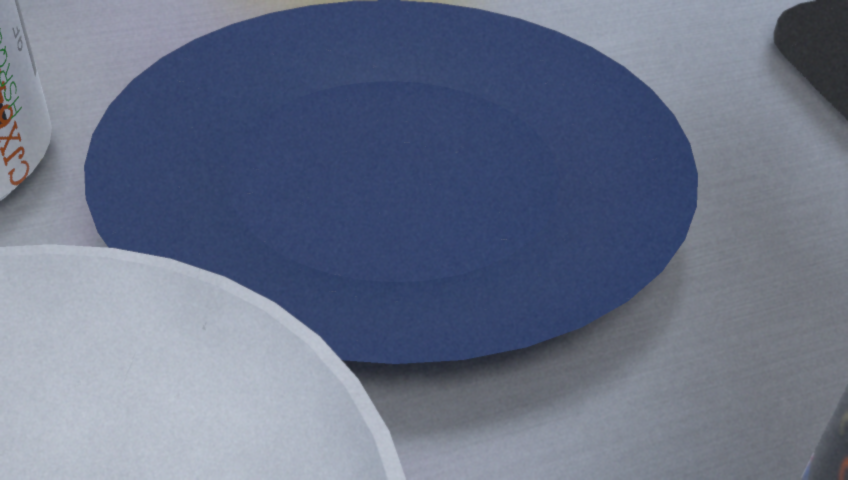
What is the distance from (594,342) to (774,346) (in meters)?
0.047

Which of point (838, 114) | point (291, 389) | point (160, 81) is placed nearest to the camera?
point (291, 389)

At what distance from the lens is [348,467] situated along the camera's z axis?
0.179 meters

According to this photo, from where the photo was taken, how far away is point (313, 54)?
0.331m

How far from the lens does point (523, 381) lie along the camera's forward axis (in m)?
0.235

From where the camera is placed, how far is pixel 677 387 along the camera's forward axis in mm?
235

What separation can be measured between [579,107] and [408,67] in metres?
0.063

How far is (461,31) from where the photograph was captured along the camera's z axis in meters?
0.342

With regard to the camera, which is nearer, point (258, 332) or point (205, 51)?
point (258, 332)

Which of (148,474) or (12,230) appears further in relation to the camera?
(12,230)

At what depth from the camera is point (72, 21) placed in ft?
1.192

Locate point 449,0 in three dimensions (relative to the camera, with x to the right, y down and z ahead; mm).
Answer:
(10, -98, 388)

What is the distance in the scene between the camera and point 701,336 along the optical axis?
0.817ft

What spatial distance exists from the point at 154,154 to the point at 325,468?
5.27 inches

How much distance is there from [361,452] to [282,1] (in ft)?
0.823

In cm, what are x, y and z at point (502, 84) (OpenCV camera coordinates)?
(2.7, -5.3, 32.6)

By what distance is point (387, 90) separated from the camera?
1.072 ft
